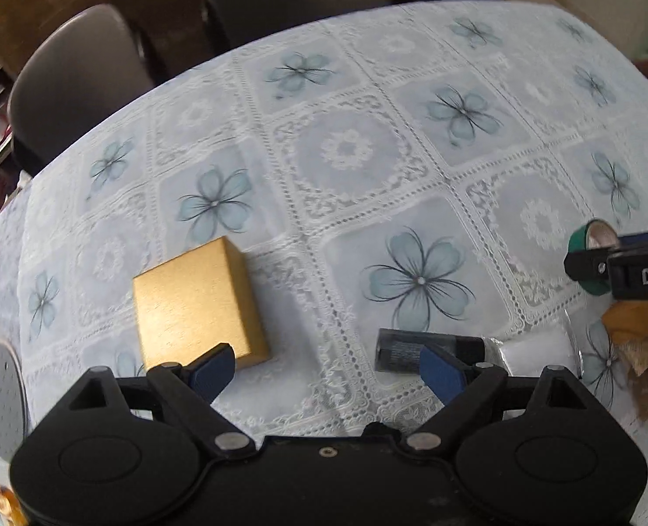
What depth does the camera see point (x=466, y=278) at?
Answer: 22.6 centimetres
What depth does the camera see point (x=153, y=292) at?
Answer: 21.5 centimetres
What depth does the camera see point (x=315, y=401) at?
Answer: 21.0 centimetres
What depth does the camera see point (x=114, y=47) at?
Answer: 56.2 centimetres
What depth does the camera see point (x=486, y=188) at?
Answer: 24.7 centimetres
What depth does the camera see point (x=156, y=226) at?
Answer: 27.9 centimetres
